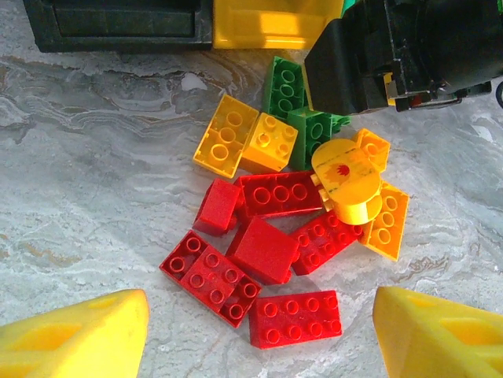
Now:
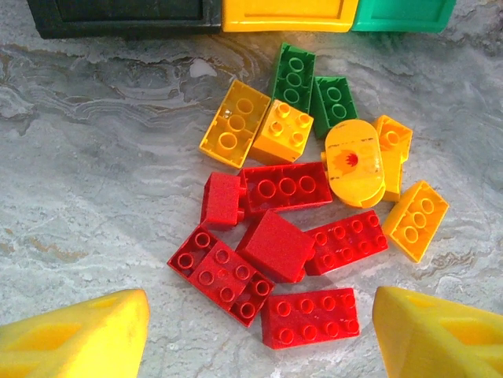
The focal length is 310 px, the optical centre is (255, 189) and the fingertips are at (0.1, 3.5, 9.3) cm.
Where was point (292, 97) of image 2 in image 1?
[286, 107]
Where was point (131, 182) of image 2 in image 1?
[124, 189]
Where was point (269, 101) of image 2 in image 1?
[257, 114]
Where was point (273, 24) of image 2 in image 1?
[261, 42]
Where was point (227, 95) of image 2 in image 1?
[218, 108]
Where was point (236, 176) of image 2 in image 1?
[233, 184]
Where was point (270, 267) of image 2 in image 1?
[258, 270]
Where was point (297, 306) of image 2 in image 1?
[283, 308]
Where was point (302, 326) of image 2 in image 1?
[288, 326]
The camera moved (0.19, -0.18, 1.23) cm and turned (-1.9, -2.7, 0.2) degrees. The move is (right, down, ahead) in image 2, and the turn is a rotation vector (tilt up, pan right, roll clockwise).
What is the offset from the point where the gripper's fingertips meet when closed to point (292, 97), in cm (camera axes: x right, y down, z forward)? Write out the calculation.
In image 1: (286, 107)
Lens distortion: small
With the camera's turn undone = (286, 107) rotated by (1.9, 2.7, -0.2) degrees = (301, 95)
Parallax in x = 301 - 292 = 9 px, too small to triangulate
Depth ≈ 24.9 cm
Right of the camera = (x - centre x) × depth / focal length = (292 - 255) × 24.9 / 310 = 3.0 cm
Down from the camera = (y - centre y) × depth / focal length = (97 - 189) × 24.9 / 310 = -7.4 cm
Offset = (right, down, depth) - fingertips = (3.0, -7.4, 24.9) - (0.1, 3.5, 9.3) = (2.9, -10.9, 15.6) cm
Between the fingers? no
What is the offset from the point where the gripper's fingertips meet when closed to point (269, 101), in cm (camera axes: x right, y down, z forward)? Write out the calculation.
In image 1: (257, 114)
Lens distortion: small
With the camera's turn undone = (257, 114) rotated by (1.9, 2.7, -0.2) degrees = (271, 103)
Parallax in x = 271 - 269 = 2 px, too small to triangulate
Depth ≈ 23.1 cm
Right of the camera = (x - centre x) × depth / focal length = (269 - 255) × 23.1 / 310 = 1.0 cm
Down from the camera = (y - centre y) × depth / focal length = (101 - 189) × 23.1 / 310 = -6.6 cm
Offset = (right, down, depth) - fingertips = (1.0, -6.6, 23.1) - (0.1, 3.5, 9.3) = (0.9, -10.1, 13.8) cm
Between the fingers? no
